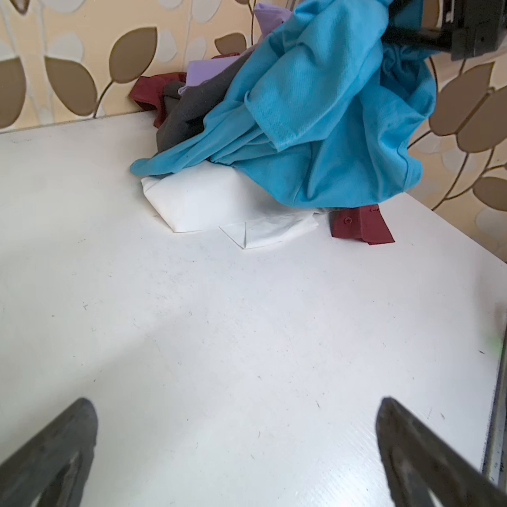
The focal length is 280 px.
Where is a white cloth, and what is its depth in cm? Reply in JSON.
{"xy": [206, 197], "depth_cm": 38.2}
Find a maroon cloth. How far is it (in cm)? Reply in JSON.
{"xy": [355, 222], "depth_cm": 47.9}
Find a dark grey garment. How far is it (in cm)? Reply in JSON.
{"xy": [183, 124], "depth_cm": 38.0}
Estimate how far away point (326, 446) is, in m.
0.268
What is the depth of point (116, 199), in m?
0.397
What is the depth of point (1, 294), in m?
0.276
